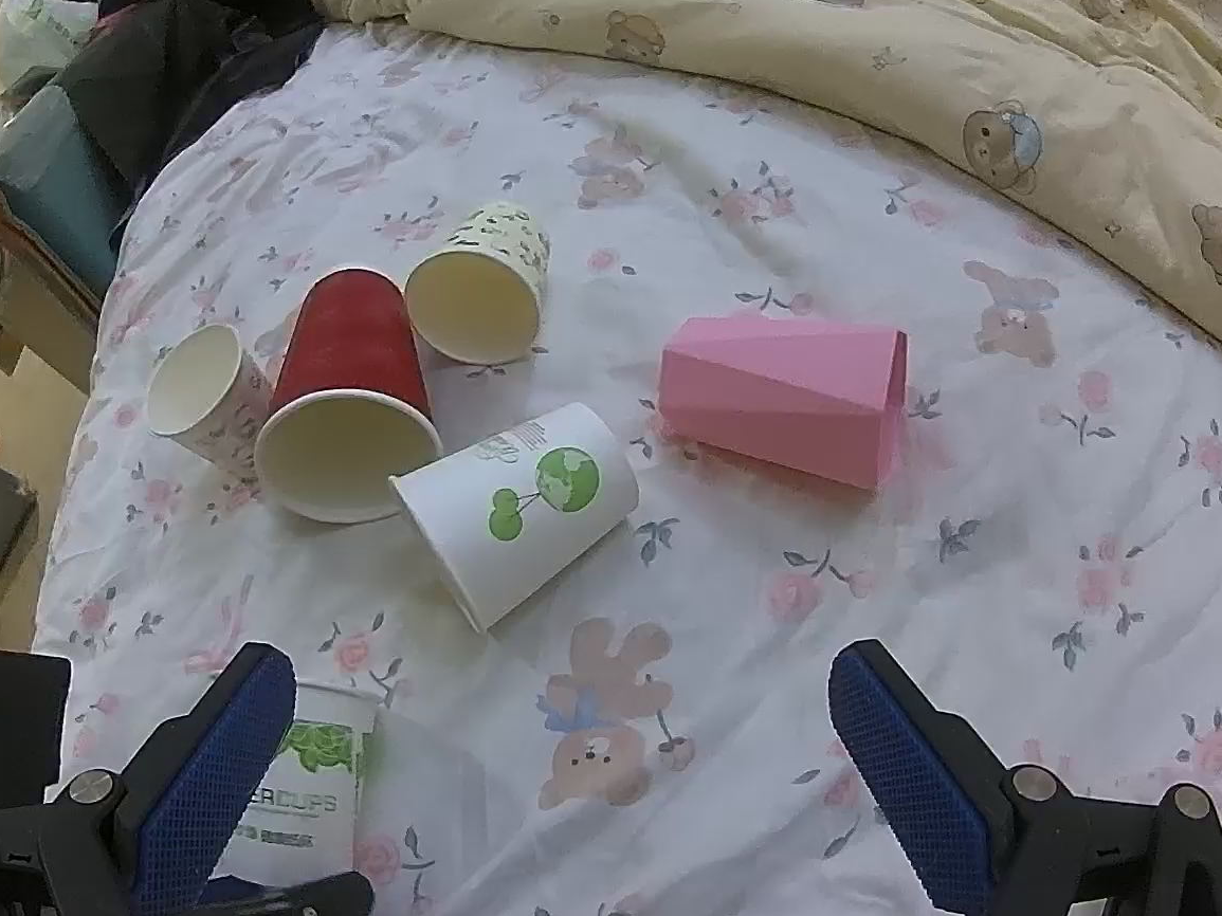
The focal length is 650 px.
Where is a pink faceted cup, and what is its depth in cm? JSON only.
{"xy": [784, 398], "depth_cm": 23.0}
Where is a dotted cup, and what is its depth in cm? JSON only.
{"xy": [480, 288], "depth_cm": 30.6}
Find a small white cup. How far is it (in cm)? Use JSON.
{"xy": [205, 392], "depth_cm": 30.1}
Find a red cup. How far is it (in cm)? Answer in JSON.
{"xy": [344, 415], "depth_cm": 26.7}
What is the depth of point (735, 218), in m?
0.340
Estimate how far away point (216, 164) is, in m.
0.569
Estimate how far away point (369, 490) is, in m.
0.305
